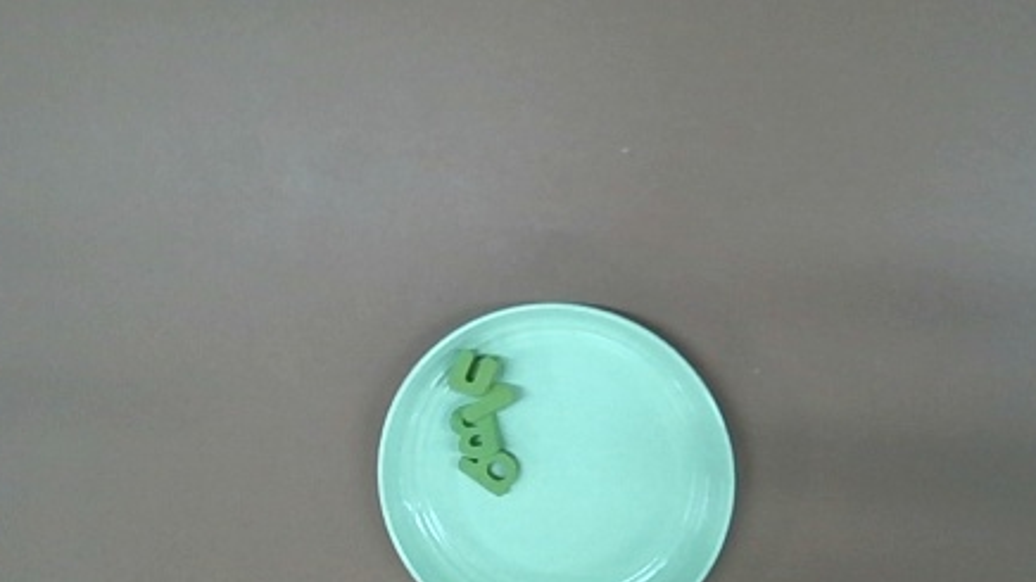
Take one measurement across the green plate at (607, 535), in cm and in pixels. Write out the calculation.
Actual size ~ 20.0 cm
Edges: (378, 477), (733, 477)
Size in the image = 733 - 378 = 355 px
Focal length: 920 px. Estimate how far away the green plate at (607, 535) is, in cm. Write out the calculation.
Depth = focal length * actual size / size in the image = 920 * 20.0 / 355 = 51.8 cm
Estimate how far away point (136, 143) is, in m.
0.543
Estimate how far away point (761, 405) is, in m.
0.523
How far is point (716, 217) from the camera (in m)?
0.512
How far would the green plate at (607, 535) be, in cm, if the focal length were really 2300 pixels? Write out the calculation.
Depth = focal length * actual size / size in the image = 2300 * 20.0 / 355 = 129.6 cm
